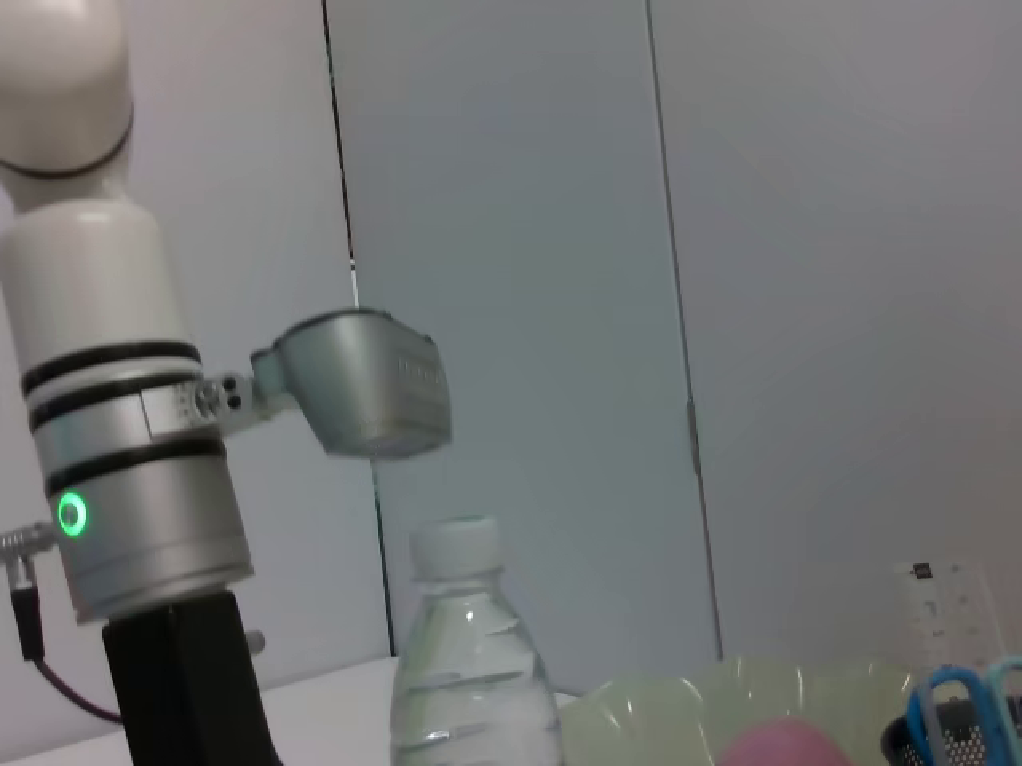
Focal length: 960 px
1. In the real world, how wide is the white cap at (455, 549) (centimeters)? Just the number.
2.0
